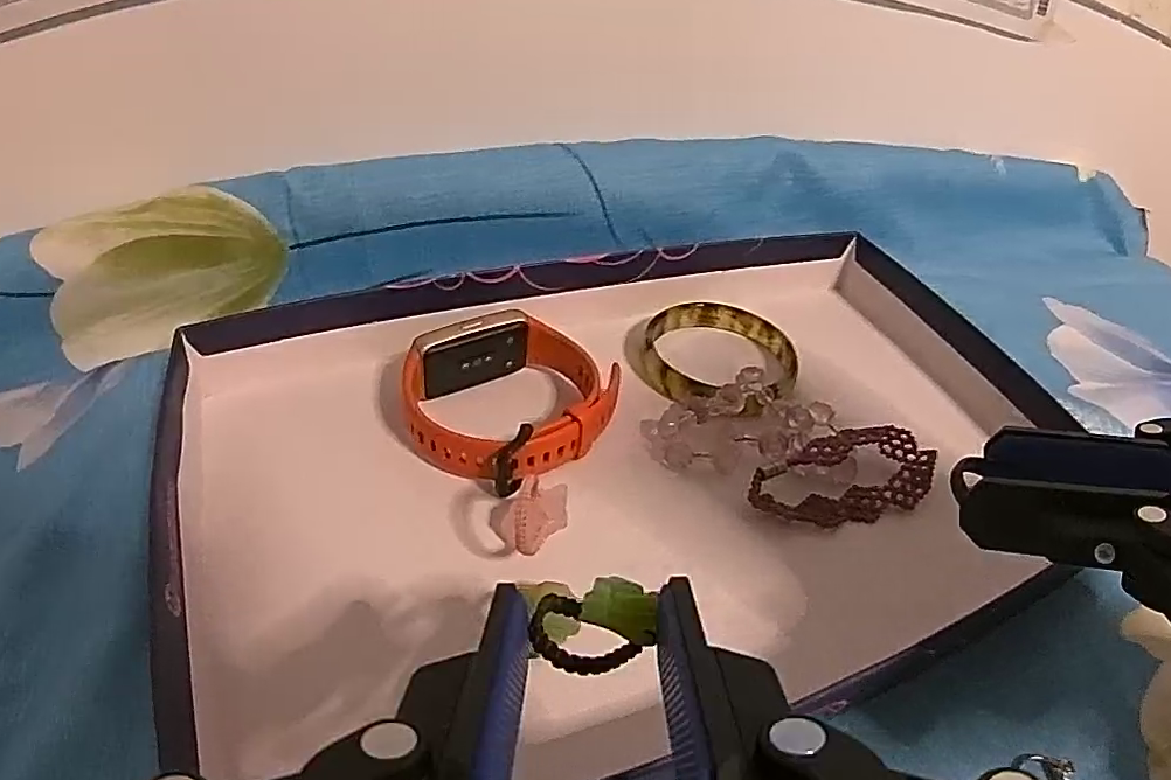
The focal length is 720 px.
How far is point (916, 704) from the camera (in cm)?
17.2
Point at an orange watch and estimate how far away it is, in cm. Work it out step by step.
Pixel: (499, 345)
Edge pixels: (408, 350), (588, 448)
Apparent size = √((588 - 408)² + (448 - 350)²) = 205 px
Real size ≈ 6.8 cm
Distance = focal length · real size / apparent size = 720 · 6.8 / 205 = 23.9 cm
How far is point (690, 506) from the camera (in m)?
0.220
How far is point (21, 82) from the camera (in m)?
0.215
